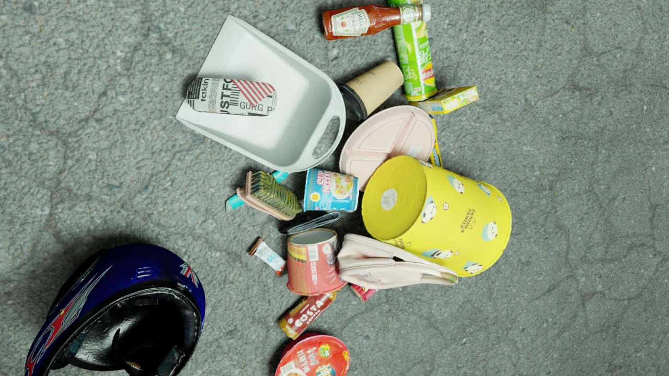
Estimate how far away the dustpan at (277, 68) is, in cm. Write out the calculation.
Edges: (200, 68), (339, 142)
Physical span across the view ≈ 29.2 cm
Span in the image = √((339 − 200)² + (142 − 68)²) = 157 px
Focal length ≈ 480 px
Distance = focal length × physical span / span in the image = 480 × 29.2 / 157 = 89.3 cm
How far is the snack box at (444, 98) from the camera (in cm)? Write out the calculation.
Edges: (409, 103), (478, 97)
Physical span across the view ≈ 14.9 cm
Span in the image = √((478 − 409)² + (103 − 97)²) = 69 px
Distance = focal length × physical span / span in the image = 480 × 14.9 / 69 = 103.7 cm
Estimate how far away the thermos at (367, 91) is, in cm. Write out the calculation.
Edges: (344, 105), (402, 75)
Physical span across the view ≈ 13.4 cm
Span in the image = √((402 − 344)² + (105 − 75)²) = 65 px
Distance = focal length × physical span / span in the image = 480 × 13.4 / 65 = 99.0 cm
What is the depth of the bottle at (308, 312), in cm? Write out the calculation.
Edges: (289, 337), (336, 290)
Physical span across the view ≈ 15.6 cm
Span in the image = √((336 − 289)² + (337 − 290)²) = 66 px
Distance = focal length × physical span / span in the image = 480 × 15.6 / 66 = 113.5 cm
